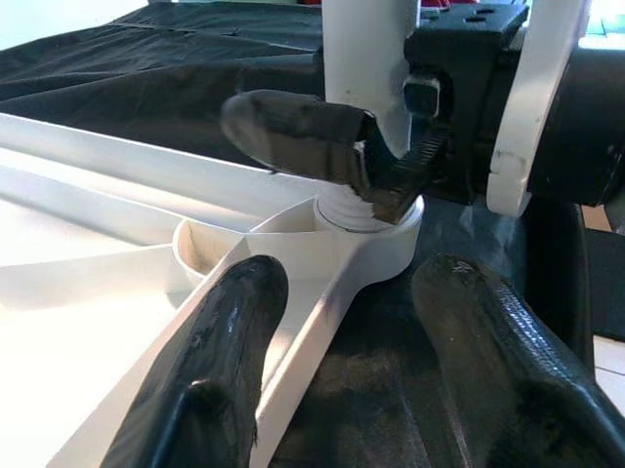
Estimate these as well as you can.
Input: depth check: the spot at pixel x=208, y=333 vs the leg near x=365, y=58, which is farther
Output: I'd go with the leg near x=365, y=58.
Input: Depth reading at the spot at pixel x=400, y=136?
Output: Its depth is about 154 mm.
Input: What's the distance between the spot at pixel x=208, y=333 and the leg near x=365, y=58?
Output: It's about 108 mm.
Input: Is the spot at pixel x=42, y=141 nearer the camera than the spot at pixel x=584, y=53, or is it the reverse?
Output: The closer one is the spot at pixel x=584, y=53.
Input: Camera distance of the spot at pixel x=340, y=359?
Output: It's roughly 166 mm from the lens.
Input: does the spot at pixel x=161, y=228 sit closer to the lens than the spot at pixel x=366, y=172 does
(Y/N)
Output: N.
